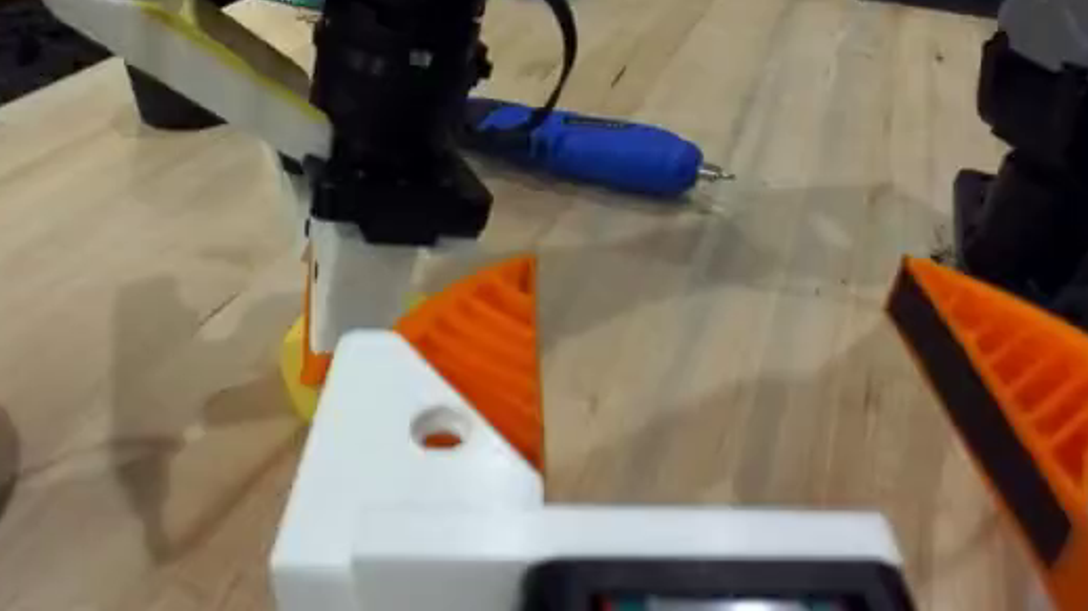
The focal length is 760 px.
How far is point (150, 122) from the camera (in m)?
0.594
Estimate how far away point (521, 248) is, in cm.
47.9
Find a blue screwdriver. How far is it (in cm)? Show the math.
Position in the image: (631, 158)
Edges: (468, 131), (732, 174)
Size in the image = √((732 - 468)² + (174 - 131)²) = 267 px
Physical size ≈ 19.5 cm
Distance from the camera = focal length · physical size / size in the image = 760 · 19.5 / 267 = 55.5 cm
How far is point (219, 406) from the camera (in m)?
0.370
